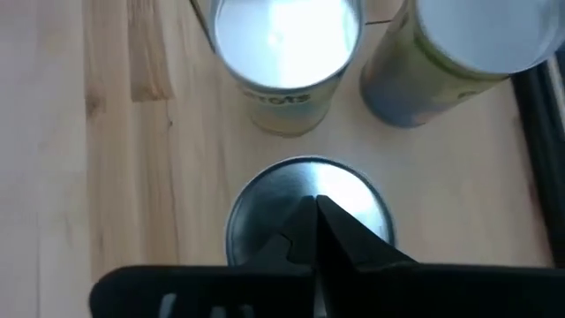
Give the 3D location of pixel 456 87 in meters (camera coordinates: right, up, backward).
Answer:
(0.087, 0.037, -0.144)

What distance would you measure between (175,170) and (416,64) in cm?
20.5

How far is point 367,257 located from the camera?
0.062m

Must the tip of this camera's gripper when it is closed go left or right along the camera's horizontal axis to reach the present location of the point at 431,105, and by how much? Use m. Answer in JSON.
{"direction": "right", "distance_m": 0.081}

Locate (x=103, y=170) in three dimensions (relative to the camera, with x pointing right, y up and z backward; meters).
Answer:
(-0.163, -0.009, -0.254)

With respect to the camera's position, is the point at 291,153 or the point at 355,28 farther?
the point at 291,153

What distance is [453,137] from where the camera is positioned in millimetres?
251

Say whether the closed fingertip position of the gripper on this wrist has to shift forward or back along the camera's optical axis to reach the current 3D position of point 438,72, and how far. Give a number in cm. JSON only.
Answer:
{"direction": "forward", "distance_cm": 3.0}

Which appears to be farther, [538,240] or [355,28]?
[538,240]

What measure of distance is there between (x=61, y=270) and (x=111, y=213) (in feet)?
0.209

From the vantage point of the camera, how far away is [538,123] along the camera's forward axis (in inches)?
9.91

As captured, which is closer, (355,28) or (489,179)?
(355,28)

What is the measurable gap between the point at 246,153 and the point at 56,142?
17.5 cm

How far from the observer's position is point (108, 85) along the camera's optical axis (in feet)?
0.866

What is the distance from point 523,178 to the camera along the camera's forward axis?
0.247 m

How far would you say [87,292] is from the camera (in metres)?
0.241

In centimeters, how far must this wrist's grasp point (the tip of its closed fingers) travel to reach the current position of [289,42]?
6.9

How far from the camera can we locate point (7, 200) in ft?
0.824

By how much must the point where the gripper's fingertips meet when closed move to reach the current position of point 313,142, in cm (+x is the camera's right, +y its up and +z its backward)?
(1.4, 3.5, -14.5)

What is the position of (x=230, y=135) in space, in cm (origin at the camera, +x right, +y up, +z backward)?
(-4.9, 2.3, -25.7)

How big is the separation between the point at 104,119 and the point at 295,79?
0.730ft

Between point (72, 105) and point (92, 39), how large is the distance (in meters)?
0.066

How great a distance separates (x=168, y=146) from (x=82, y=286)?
0.140 m

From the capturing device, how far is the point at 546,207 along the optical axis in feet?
0.796

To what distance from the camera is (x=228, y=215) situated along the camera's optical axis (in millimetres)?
247

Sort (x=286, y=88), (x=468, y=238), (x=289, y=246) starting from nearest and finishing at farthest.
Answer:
(x=289, y=246), (x=286, y=88), (x=468, y=238)

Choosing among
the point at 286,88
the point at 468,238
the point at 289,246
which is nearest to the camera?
the point at 289,246
